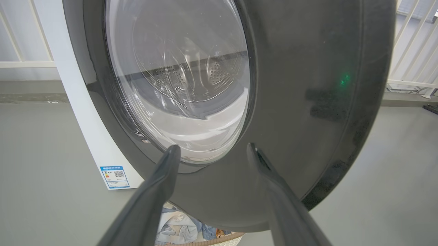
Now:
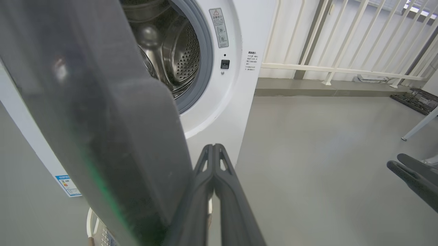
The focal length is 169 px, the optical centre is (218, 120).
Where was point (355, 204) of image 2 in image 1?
[397, 214]
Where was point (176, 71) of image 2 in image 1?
[209, 75]
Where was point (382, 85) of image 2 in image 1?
[413, 95]
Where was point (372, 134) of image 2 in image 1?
[408, 144]
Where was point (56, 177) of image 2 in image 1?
[101, 168]
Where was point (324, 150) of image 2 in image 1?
[359, 158]
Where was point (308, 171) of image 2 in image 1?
[344, 178]
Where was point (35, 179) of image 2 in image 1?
[77, 173]
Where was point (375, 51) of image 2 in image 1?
[405, 60]
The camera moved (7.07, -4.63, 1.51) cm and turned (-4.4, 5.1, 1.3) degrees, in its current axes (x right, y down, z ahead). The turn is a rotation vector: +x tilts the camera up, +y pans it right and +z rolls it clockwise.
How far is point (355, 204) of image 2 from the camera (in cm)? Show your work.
Same point in image 1: (397, 214)
Lens distortion: too large to triangulate
Depth ~ 62.1 cm
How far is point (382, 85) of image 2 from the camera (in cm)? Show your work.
Same point in image 1: (413, 95)
Lens distortion: too large to triangulate
Depth ~ 158.5 cm
